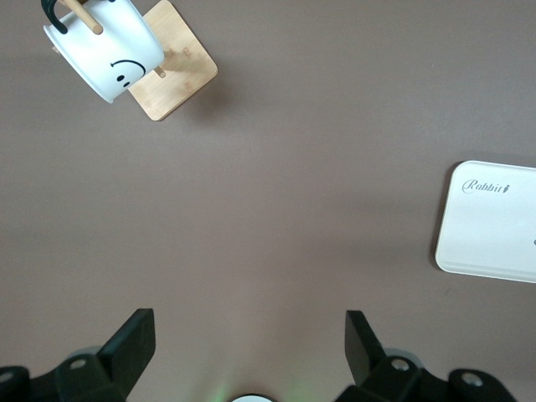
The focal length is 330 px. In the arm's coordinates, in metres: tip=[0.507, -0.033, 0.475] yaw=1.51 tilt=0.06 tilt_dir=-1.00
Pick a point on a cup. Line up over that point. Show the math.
Cup: at (112, 59)
Where the gripper would land: (276, 206)
Offset right in the image ≈ -0.161 m
Offset up in the image ≈ 0.195 m
Image right, in the arm's axes = (cos(yaw), sin(yaw)) = (cos(1.51), sin(1.51)) = (0.061, 0.998)
Image up, in the arm's axes = (-sin(yaw), cos(yaw)) = (-0.998, 0.061)
Move = offset right × image right + offset up × image up = -0.161 × (0.061, 0.998) + 0.195 × (-0.998, 0.061) = (-0.204, -0.149) m
Goal = tip + move = (0.507, -0.033) + (-0.204, -0.149) = (0.303, -0.182) m
Length of the move = √((-0.204)² + (-0.149)²) = 0.253 m
Already lined up (within 0.02 m)? 0.253 ≥ 0.02, so no
